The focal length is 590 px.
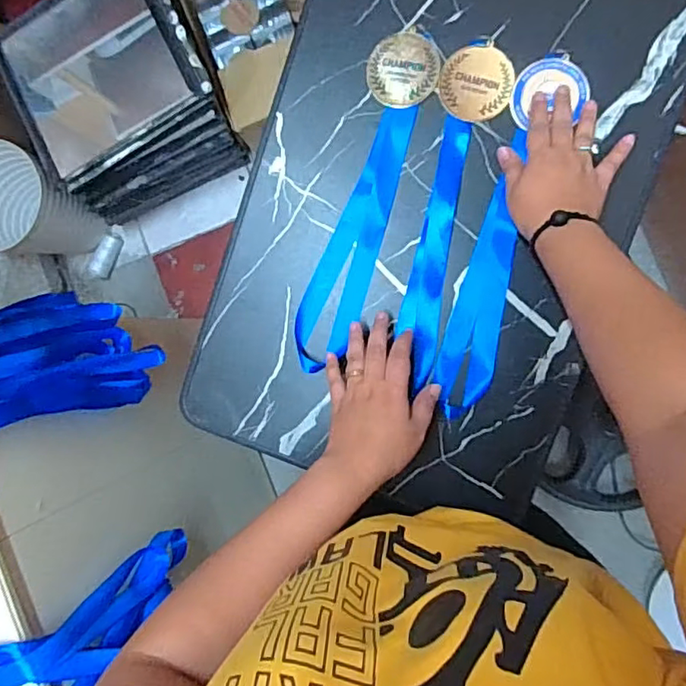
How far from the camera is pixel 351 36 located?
0.621 meters

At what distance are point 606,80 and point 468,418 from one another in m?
0.369

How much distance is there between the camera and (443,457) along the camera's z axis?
2.101ft

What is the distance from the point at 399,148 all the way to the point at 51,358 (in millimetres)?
485

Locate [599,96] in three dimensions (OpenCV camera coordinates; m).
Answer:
(0.256, -0.247, 0.602)

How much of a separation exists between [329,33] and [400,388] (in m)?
0.386

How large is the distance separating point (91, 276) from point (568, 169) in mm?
1182

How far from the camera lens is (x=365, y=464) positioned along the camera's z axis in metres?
0.505

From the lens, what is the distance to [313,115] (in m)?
0.635

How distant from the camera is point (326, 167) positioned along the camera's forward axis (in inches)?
25.03

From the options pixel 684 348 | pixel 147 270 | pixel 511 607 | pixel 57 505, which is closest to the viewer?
pixel 511 607

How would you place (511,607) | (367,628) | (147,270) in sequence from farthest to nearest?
1. (147,270)
2. (367,628)
3. (511,607)

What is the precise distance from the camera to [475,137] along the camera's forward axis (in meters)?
0.615

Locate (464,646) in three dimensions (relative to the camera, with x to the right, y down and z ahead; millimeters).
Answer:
(58, 147, 289)

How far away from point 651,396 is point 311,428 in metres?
0.352

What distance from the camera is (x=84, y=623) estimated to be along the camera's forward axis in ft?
2.036

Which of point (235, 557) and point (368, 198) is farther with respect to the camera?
point (368, 198)

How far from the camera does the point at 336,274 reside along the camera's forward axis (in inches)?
25.13

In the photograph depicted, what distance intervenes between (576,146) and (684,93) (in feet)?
0.410

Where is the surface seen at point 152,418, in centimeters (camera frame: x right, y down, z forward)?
(-30.3, 12.0, 90.8)

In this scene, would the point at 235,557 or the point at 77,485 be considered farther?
the point at 77,485

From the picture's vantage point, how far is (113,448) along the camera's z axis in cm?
80.5

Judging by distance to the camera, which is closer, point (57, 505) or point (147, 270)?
point (57, 505)
